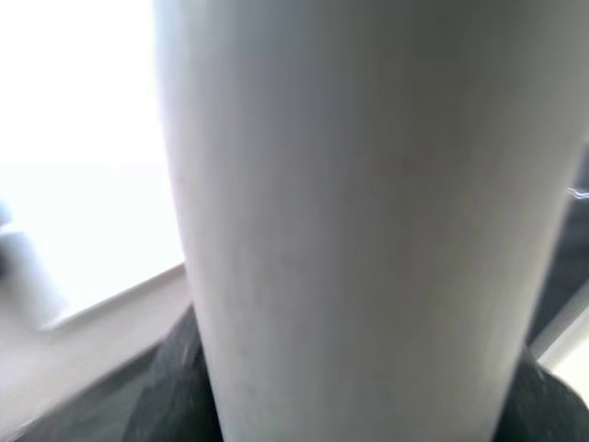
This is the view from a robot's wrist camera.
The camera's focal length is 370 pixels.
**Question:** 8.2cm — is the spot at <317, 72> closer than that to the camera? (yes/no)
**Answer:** Yes.

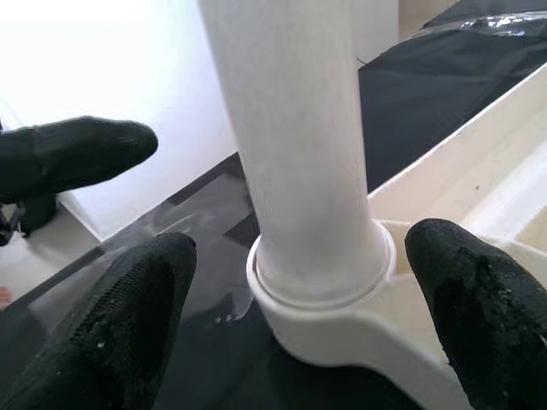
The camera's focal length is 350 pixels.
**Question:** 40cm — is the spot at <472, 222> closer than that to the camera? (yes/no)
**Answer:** Yes.

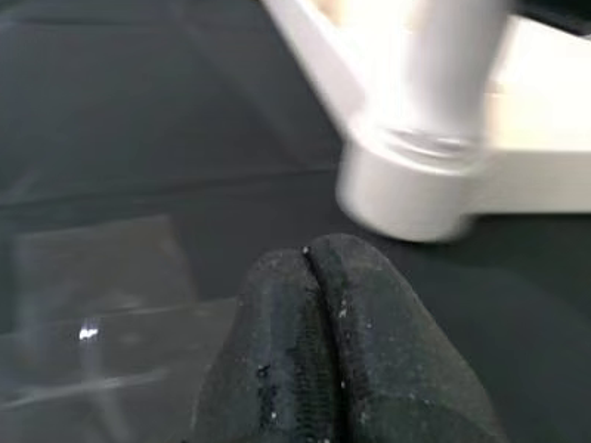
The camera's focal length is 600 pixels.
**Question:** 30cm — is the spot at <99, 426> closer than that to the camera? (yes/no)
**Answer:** Yes.

